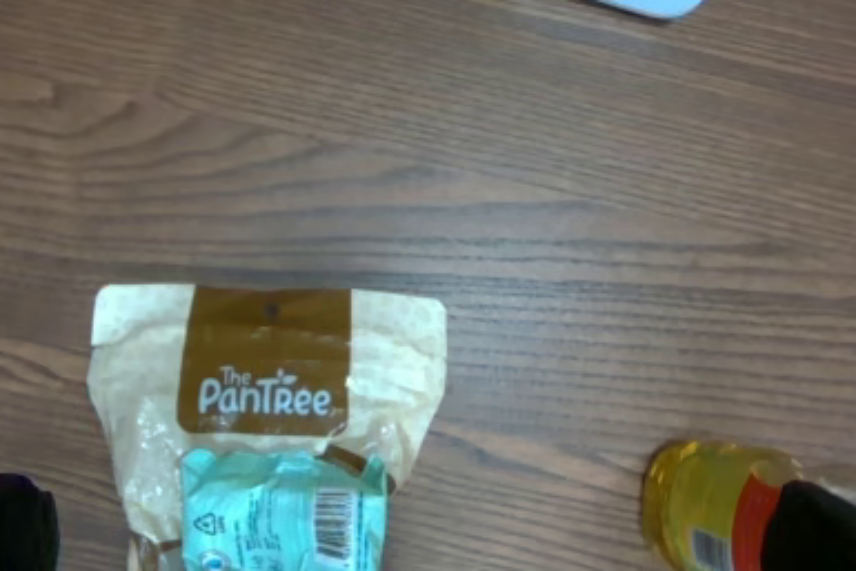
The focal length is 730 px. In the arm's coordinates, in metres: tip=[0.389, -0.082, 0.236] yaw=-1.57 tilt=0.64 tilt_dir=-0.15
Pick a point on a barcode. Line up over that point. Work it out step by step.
Barcode: pixel (332, 498)
Where the gripper would land: (335, 431)
Offset right in the picture ≈ -0.002 m
Offset up in the picture ≈ -0.023 m
Picture right, in the arm's axes = (cos(yaw), sin(yaw)) = (cos(-1.57), sin(-1.57)) = (0.001, -1.000)
Picture up, in the arm's axes = (-sin(yaw), cos(yaw)) = (1.000, 0.001)
Move = offset right * picture right + offset up * picture up = -0.002 * (0.001, -1.000) + (-0.023) * (1.000, 0.001) = (-0.023, 0.002) m
Goal = tip + move = (0.389, -0.082) + (-0.023, 0.002) = (0.366, -0.080) m
Distance to move = sqrt((-0.023)^2 + 0.002^2) = 0.023 m
Lined up before the move (within 0.02 m)? 0.023 >= 0.02, so no
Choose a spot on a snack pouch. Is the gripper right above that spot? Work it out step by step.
Snack pouch: pixel (247, 381)
Where the gripper would land: (335, 431)
Offset right in the picture ≈ -0.037 m
Offset up in the picture ≈ 0.020 m
Picture right, in the arm's axes = (cos(yaw), sin(yaw)) = (cos(-1.57), sin(-1.57)) = (0.001, -1.000)
Picture up, in the arm's axes = (-sin(yaw), cos(yaw)) = (1.000, 0.001)
Move = offset right * picture right + offset up * picture up = -0.037 * (0.001, -1.000) + 0.020 * (1.000, 0.001) = (0.020, 0.037) m
Goal = tip + move = (0.389, -0.082) + (0.020, 0.037) = (0.409, -0.045) m
Distance to move = sqrt(0.020^2 + 0.037^2) = 0.042 m
Lined up (within 0.02 m)? 0.042 >= 0.02, so no
